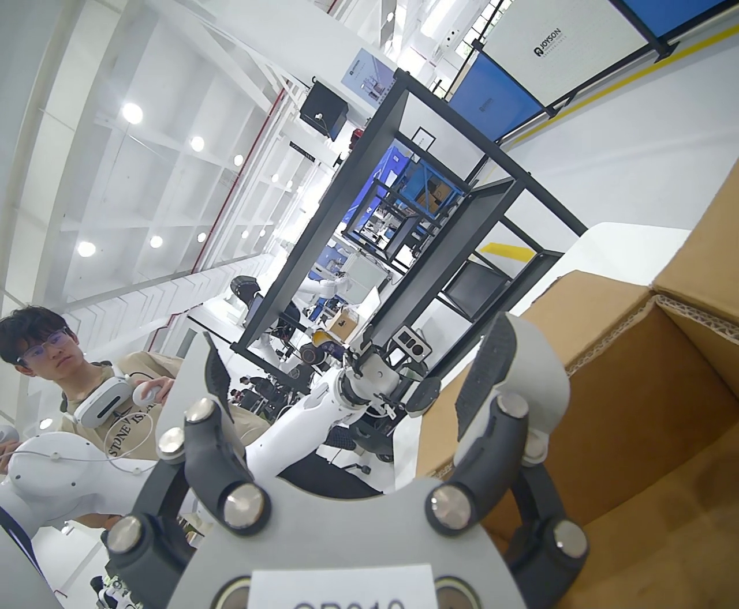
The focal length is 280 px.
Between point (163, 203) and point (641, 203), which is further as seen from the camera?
point (163, 203)

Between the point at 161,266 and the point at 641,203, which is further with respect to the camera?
the point at 161,266

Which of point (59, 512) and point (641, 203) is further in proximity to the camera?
point (641, 203)

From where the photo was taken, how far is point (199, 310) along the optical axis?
16.509ft

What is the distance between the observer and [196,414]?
0.251ft

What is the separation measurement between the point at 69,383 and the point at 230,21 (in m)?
4.240

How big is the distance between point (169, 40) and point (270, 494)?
17.407 feet

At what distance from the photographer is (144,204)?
159.92 inches

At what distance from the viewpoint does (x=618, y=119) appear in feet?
5.436

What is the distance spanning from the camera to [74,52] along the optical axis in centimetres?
250.7

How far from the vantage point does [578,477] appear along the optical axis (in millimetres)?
222

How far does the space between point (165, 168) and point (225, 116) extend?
122.5 cm

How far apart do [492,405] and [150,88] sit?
5.136 meters

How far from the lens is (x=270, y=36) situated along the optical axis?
304.4 centimetres

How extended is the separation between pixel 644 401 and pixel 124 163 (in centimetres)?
509.9

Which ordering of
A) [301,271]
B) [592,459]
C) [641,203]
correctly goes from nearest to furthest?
[592,459] → [301,271] → [641,203]

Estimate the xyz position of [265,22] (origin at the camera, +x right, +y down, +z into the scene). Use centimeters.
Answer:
(-107.0, -329.7, 298.1)

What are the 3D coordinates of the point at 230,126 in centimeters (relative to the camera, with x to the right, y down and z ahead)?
(-212.3, -297.4, 446.3)

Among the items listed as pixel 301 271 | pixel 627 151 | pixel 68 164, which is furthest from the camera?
pixel 68 164

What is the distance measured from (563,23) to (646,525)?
3185 millimetres

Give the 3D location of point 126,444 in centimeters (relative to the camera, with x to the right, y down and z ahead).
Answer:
(-64.9, 38.7, 76.7)

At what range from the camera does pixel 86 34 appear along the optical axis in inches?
98.46

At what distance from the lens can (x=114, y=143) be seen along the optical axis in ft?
10.836
